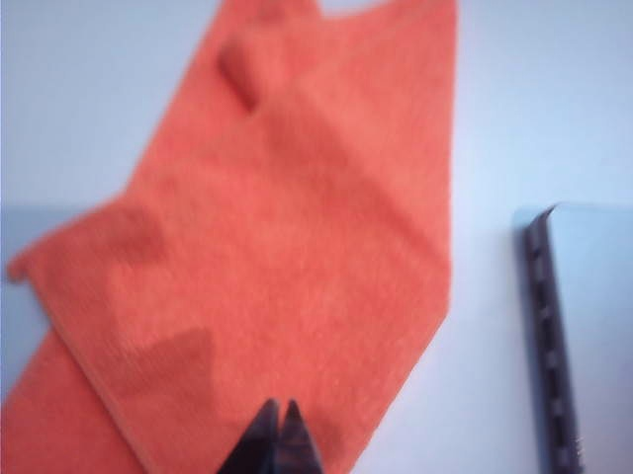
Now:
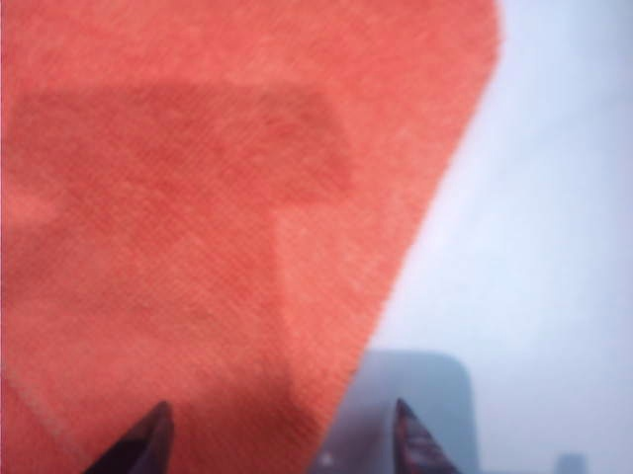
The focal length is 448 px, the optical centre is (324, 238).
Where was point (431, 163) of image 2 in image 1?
[407, 360]
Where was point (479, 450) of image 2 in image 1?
out of view
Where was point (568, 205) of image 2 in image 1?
[466, 396]
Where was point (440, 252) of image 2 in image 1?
[405, 409]
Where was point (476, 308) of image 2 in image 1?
[418, 444]
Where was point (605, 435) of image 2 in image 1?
out of view
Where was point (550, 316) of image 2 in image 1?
[453, 454]
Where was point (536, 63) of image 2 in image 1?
[458, 322]
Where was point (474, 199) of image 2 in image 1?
[424, 384]
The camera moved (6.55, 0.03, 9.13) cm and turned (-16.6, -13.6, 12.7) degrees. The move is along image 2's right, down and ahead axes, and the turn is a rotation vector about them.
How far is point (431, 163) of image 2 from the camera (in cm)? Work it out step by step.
Match in image 1: (407, 360)
Lens distortion: small
Without the rotation = (407, 360) rotated by (16.6, 13.6, -12.7) degrees = (532, 198)
Parallax in x = 532 - 431 = 101 px
Pixels from centre = 532 - 324 = 208 px
Depth = (focal length · move right - pixels from centre · move ahead) / parallax = (448 · 6.55 - 208 · 9.13) / 101 = (2934.4 - 1899.04) / 101 = 1035.36 / 101 = 10.3 cm
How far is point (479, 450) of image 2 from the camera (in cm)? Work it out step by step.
Match in image 1: out of view, so can't triangulate
Estimated depth ≈ 10.5 cm
